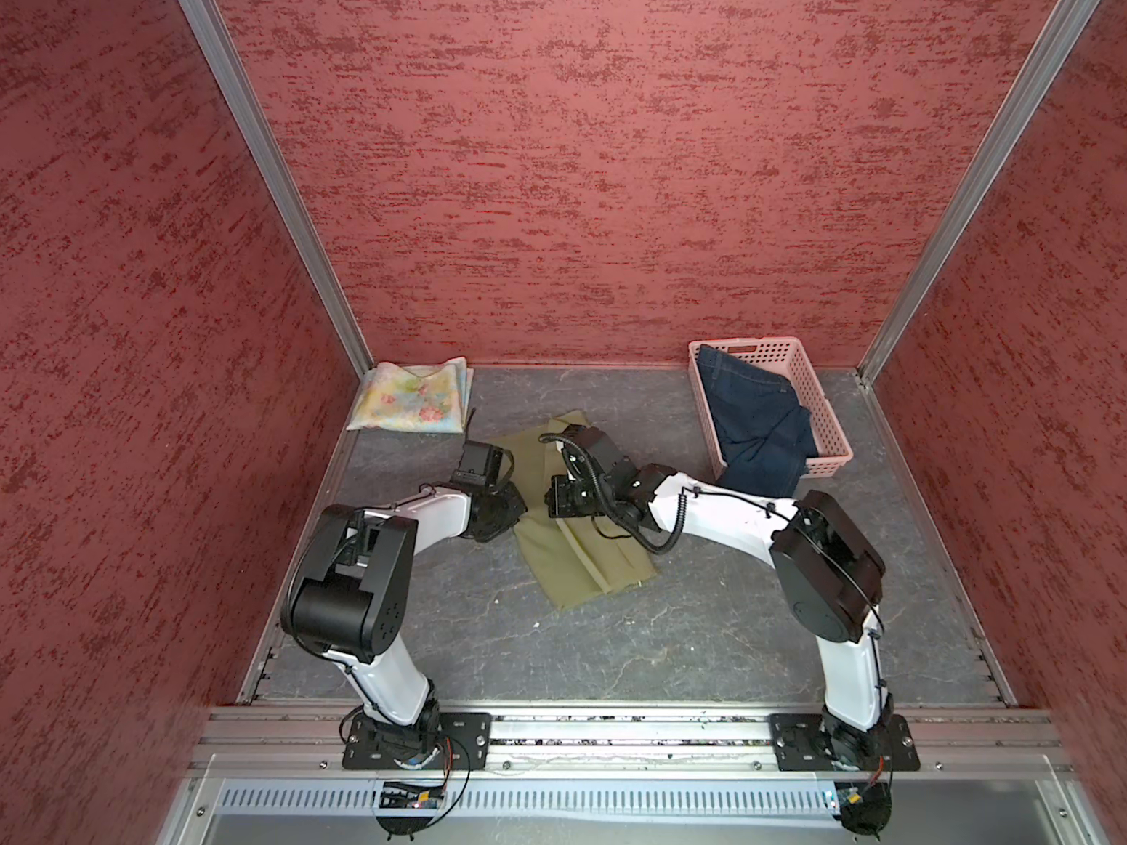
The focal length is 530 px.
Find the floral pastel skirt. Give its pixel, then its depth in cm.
(421, 396), 114.7 cm
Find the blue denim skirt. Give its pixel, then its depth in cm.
(737, 383), 117.4 cm
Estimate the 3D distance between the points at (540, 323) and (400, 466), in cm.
42.7
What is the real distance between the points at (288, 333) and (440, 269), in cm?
30.6
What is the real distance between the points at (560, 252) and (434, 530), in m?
0.625
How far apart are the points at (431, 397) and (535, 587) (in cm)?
48.4
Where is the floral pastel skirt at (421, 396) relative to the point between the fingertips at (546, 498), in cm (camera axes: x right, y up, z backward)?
-29.5, 18.5, -24.3
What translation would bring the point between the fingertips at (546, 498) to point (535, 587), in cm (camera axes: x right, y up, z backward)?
-1.8, -15.3, 0.3
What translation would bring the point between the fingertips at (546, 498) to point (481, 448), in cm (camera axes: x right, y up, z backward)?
-8.8, 9.1, 10.6
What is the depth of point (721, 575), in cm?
92.3
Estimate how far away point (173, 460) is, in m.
0.698
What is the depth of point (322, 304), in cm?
109.2
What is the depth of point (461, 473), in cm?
79.1
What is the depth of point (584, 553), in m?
0.857
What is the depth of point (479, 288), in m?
1.100
